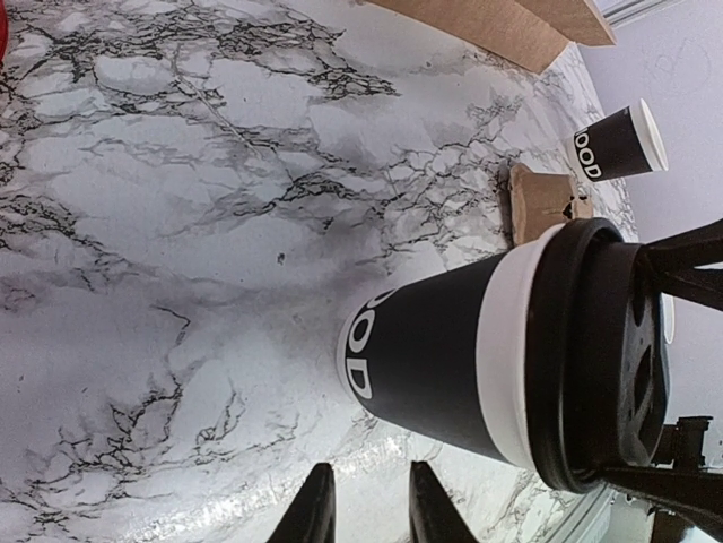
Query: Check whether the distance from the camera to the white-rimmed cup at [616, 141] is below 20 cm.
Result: no
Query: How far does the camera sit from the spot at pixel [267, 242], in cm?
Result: That's 16.8 cm.
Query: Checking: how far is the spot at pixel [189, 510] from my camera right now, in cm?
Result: It's 12.7 cm away.
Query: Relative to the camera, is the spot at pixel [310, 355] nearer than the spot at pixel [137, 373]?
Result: no
